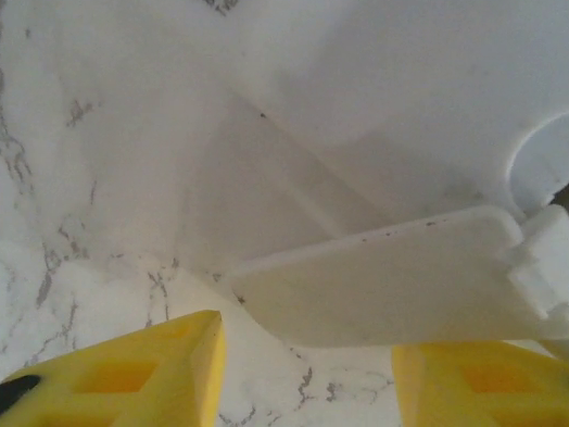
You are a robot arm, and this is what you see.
For a straight-on approach to the battery cover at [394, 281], shift the end effector 1 centimeter right and 3 centimeters up.
